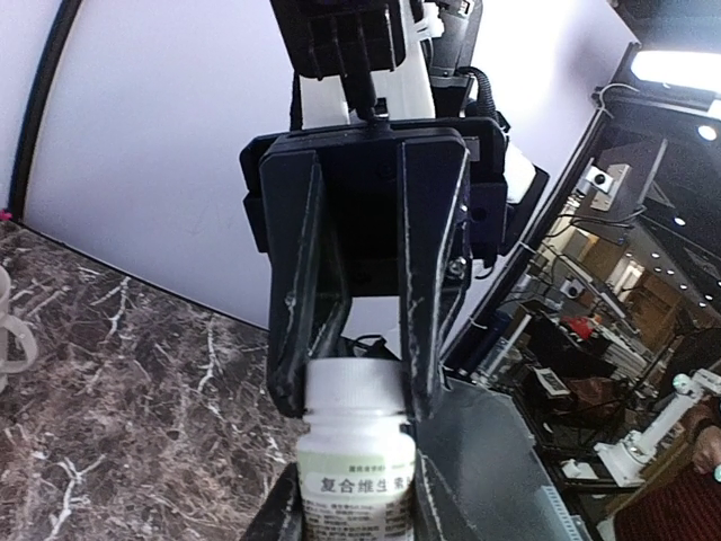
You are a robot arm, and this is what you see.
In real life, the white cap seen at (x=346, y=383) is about 21 millimeters long.
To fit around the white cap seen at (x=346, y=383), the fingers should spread 12 millimeters.
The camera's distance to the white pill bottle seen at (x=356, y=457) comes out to 76 millimeters.
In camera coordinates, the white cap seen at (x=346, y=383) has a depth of 83 millimeters.
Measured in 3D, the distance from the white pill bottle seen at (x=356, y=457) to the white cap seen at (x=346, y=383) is 16 millimeters.
